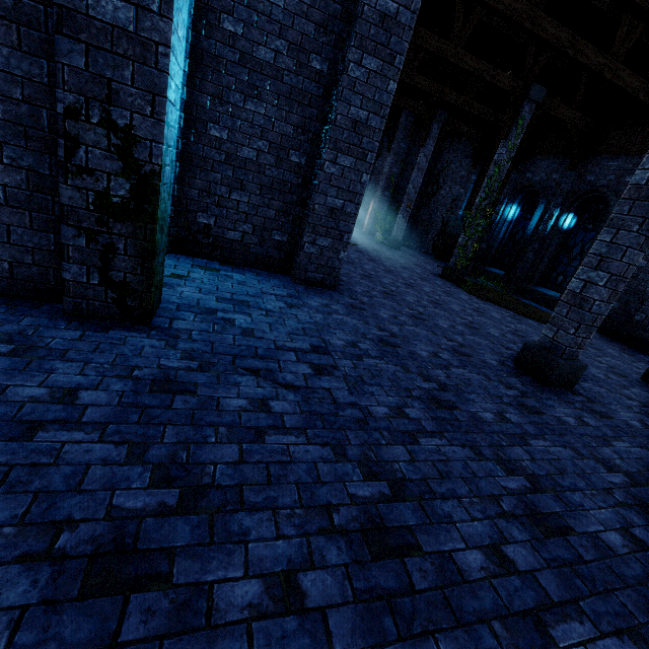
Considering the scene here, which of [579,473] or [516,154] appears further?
[516,154]

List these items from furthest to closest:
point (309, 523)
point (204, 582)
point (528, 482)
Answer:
point (528, 482)
point (309, 523)
point (204, 582)

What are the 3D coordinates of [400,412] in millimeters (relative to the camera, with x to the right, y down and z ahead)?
(817, 949, 3510)

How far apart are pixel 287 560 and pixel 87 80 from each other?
12.8ft

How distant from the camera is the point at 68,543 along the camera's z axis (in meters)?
1.63

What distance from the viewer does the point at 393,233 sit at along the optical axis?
18.7 metres

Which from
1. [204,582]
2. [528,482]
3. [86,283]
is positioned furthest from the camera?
[86,283]

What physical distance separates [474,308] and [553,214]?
7947 mm

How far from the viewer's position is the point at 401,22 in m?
5.40

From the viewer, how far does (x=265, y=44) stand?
5457 millimetres

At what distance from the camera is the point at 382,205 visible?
72.9 feet

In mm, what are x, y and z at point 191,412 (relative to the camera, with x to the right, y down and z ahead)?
(-1099, 723, 2674)

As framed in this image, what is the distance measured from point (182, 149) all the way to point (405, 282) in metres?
7.09

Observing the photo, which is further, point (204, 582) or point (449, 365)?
point (449, 365)

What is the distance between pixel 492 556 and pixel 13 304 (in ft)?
16.0

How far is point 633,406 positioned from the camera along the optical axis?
566cm

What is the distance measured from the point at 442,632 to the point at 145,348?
324cm

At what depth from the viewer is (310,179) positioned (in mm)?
6562

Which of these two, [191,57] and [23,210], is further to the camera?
[191,57]

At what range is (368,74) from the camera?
18.4 feet

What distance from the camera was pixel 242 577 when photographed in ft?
5.57

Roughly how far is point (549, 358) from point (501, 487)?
3351 mm

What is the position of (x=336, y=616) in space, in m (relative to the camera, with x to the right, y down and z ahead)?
(0.06, 1.49, 1.65)
